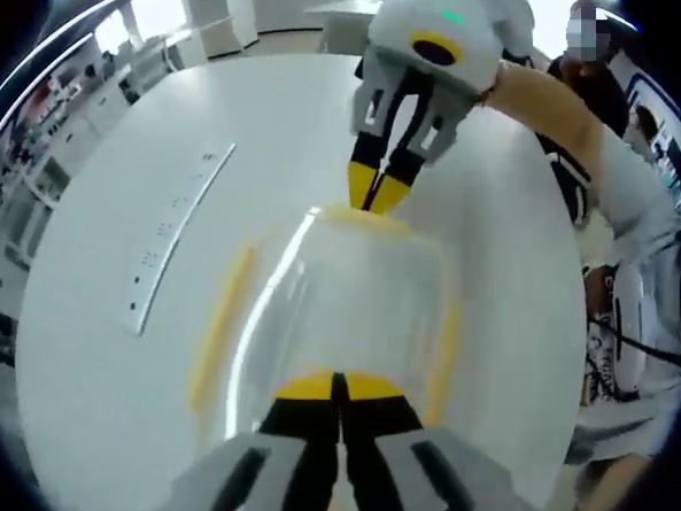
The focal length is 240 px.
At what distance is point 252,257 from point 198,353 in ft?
0.38

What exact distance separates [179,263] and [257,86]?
0.42 metres

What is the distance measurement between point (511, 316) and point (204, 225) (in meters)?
0.37

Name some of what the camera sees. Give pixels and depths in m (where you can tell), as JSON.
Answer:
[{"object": "round white table", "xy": [113, 170]}, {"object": "white power strip", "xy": [162, 248], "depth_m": 0.244}]

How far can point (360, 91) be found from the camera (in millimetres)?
139

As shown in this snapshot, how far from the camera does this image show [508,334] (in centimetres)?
20.5

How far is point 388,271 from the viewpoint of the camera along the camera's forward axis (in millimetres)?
236

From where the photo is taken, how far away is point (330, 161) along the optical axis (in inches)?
11.76

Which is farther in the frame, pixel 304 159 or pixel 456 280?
pixel 304 159

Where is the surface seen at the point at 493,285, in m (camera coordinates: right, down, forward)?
(0.170, 0.032, 0.229)

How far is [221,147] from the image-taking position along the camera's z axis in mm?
319

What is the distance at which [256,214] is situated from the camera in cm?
26.3

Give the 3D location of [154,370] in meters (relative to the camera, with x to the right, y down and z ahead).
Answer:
(-0.202, 0.123, 0.183)

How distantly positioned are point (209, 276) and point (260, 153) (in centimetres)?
18.5

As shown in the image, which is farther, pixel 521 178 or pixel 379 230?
pixel 521 178

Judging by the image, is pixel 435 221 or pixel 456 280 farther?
pixel 435 221

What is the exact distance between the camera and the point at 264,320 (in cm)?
21.3

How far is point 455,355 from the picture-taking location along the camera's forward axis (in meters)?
0.20
